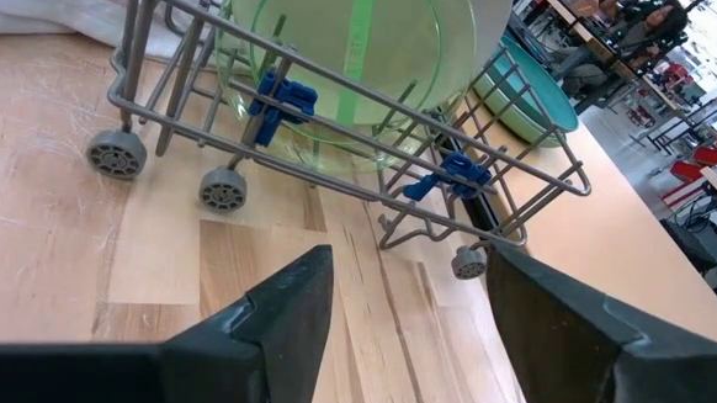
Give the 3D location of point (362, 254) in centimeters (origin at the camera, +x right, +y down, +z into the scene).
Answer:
(0.3, 3.9, 29.3)

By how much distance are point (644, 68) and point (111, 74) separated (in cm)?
418.4

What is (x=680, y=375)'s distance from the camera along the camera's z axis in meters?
0.047

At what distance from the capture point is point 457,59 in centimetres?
28.6

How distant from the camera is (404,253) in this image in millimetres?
320

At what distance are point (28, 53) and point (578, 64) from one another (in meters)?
3.550

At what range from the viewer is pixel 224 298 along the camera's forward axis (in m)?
0.217

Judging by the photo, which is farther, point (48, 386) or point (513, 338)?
point (513, 338)

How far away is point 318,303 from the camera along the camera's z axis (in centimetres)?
8.5

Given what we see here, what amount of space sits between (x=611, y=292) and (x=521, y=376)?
0.523 metres

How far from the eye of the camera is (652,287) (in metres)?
0.623

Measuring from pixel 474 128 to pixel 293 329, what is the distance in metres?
0.559

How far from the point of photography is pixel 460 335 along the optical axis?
30.1 centimetres

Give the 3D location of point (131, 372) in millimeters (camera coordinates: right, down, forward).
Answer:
(-20, 15, 35)

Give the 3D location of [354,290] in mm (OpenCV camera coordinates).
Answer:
(-3, 60, 269)

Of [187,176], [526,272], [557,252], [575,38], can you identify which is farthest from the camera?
[575,38]

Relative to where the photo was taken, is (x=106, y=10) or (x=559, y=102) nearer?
(x=106, y=10)

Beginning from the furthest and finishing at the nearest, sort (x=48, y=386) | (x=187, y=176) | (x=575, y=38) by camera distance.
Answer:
(x=575, y=38) > (x=187, y=176) > (x=48, y=386)

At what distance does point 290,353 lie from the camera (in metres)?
0.068

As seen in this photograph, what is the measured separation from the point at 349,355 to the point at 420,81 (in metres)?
0.198

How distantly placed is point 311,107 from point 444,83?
0.430ft

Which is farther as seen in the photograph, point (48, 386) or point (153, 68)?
point (153, 68)

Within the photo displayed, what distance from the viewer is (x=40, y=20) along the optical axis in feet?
0.802
